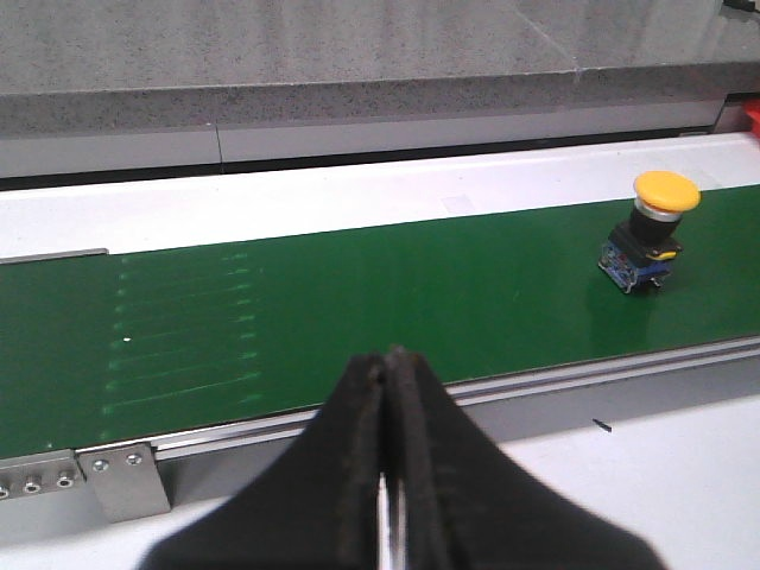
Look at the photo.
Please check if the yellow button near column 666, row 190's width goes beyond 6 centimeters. no
